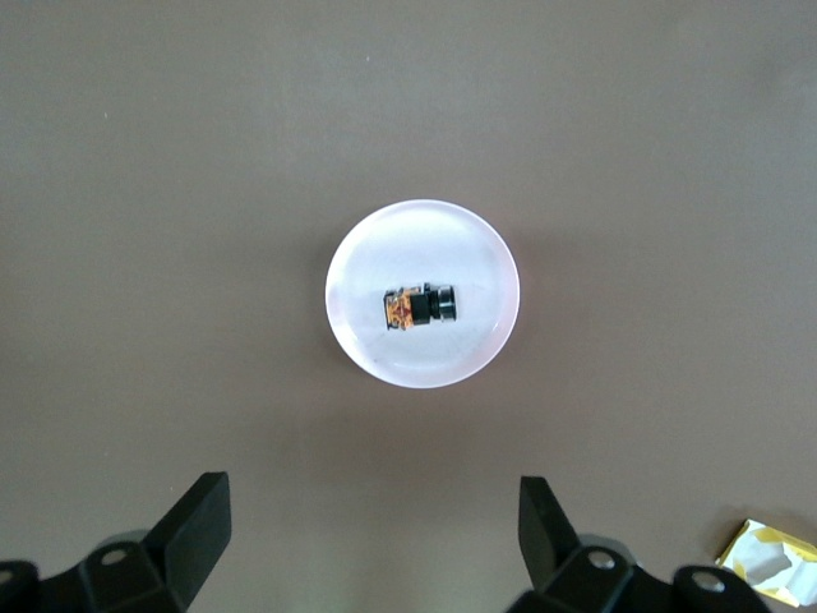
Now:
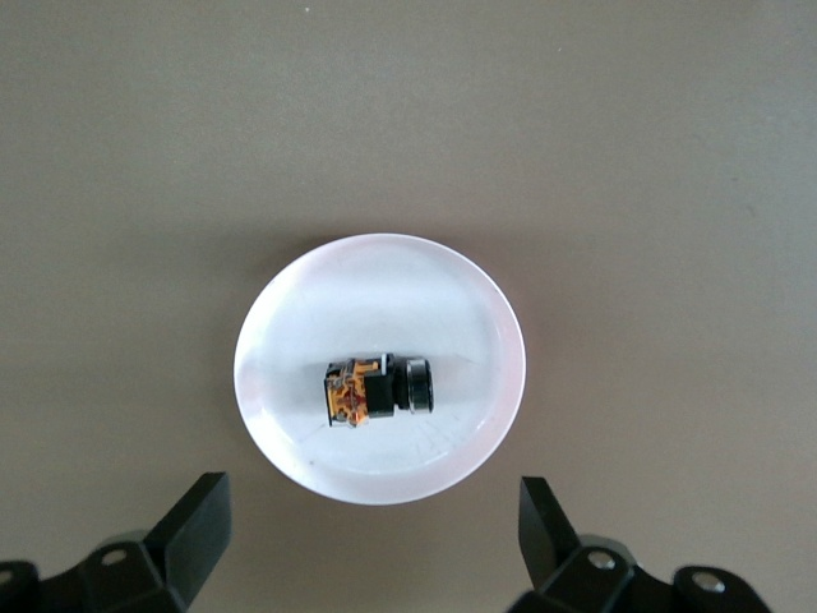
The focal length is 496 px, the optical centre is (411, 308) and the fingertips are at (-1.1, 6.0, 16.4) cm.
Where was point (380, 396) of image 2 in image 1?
[420, 309]
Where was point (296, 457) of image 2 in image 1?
[365, 356]
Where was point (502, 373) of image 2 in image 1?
[505, 297]
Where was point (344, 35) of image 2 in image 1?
[392, 73]
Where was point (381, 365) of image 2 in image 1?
[420, 289]
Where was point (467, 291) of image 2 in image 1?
[480, 240]
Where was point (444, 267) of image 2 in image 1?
[464, 223]
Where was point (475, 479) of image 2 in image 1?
[489, 374]
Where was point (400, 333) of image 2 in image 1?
[434, 270]
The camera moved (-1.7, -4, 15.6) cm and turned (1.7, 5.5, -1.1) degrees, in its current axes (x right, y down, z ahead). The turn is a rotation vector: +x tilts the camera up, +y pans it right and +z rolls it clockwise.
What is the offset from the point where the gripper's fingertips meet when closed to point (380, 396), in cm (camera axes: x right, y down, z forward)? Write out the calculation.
Same point in image 1: (420, 309)
Lens distortion: small
With the camera's turn undone = (420, 309) rotated by (-1.7, -5.5, 1.1) degrees = (372, 323)
Disparity in y = 323 - 396 = -73 px
Pixels from centre = 323 - 308 = 15 px
Depth = (focal length · move down - pixels from centre · move ahead) / disparity = (496 · (-4) - 15 · 15.6) / (-73) = (-1984 - 234) / (-73) = -2218 / (-73) = 30.4 cm
Right of the camera = (x - centre x) · depth / focal length = (380 - 411) · 30.4 / 496 = -1.9 cm
Down from the camera = (y - centre y) · depth / focal length = (396 - 308) · 30.4 / 496 = 5.4 cm
Offset = (right, down, depth) - fingertips = (-1.9, 5.4, 30.4) - (-1.1, 6.0, 16.4) = (-0.8, -0.6, 14.0) cm
Between the fingers? no
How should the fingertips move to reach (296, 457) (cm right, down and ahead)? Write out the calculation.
Same point in image 1: (365, 356)
Lens distortion: small
With the camera's turn undone = (365, 356) rotated by (-1.7, -5.5, 1.1) degrees = (315, 370)
Disparity in y = 370 - 457 = -87 px
Pixels from centre = 370 - 308 = 62 px
Depth = (focal length · move down - pixels from centre · move ahead) / disparity = (496 · (-4) - 62 · 15.6) / (-87) = (-1984 - 967.2) / (-87) = -2951.2 / (-87) = 33.9 cm
Right of the camera = (x - centre x) · depth / focal length = (296 - 411) · 33.9 / 496 = -7.9 cm
Down from the camera = (y - centre y) · depth / focal length = (457 - 308) · 33.9 / 496 = 10.2 cm
Offset = (right, down, depth) - fingertips = (-7.9, 10.2, 33.9) - (-1.1, 6.0, 16.4) = (-6.8, 4.2, 17.5) cm
Between the fingers? no
